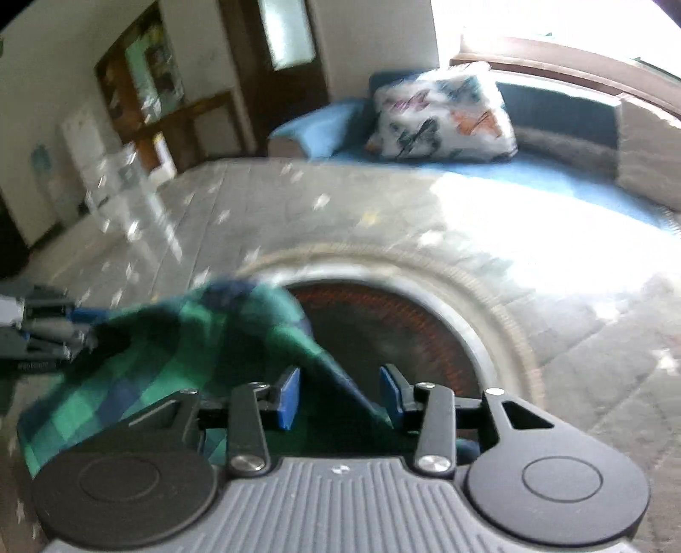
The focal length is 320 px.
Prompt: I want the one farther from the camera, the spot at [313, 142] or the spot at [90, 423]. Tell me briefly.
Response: The spot at [313, 142] is deeper.

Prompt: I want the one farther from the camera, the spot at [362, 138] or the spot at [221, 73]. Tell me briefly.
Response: The spot at [221, 73] is deeper.

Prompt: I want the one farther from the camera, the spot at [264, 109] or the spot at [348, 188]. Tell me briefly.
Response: The spot at [264, 109] is deeper.

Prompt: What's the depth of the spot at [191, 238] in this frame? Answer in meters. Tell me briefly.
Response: I'd estimate 0.39 m.

